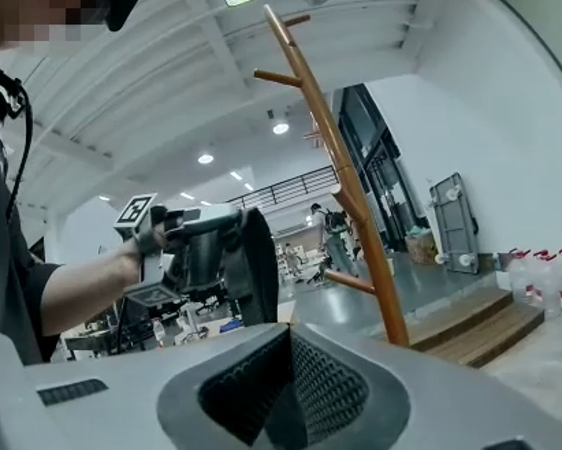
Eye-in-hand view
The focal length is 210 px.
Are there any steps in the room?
Yes, there are wooden steps on the right.

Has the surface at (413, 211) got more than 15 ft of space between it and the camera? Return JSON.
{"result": false}

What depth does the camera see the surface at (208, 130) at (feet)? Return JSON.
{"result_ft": 7.0}

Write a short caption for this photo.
Wooden coat stand in a workshop

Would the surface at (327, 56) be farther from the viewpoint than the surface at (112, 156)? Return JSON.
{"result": false}

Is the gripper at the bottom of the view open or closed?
Open, with nothing held

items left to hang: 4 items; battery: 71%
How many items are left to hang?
There are 4 items left to hang.

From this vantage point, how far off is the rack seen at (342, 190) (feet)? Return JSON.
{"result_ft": 0.8}

